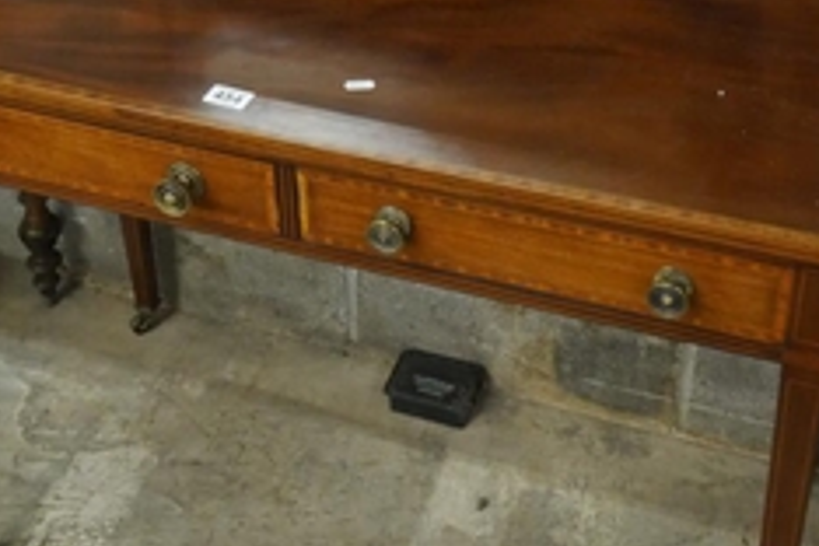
End to end, the black object on floor seen at (435, 386) spans about 0.11 m.
Along the camera's viewing axis, the table top seen at (446, 22) is 1.74 m out.
Seen from the camera, the black object on floor seen at (435, 386) lies at a depth of 2.32 m.
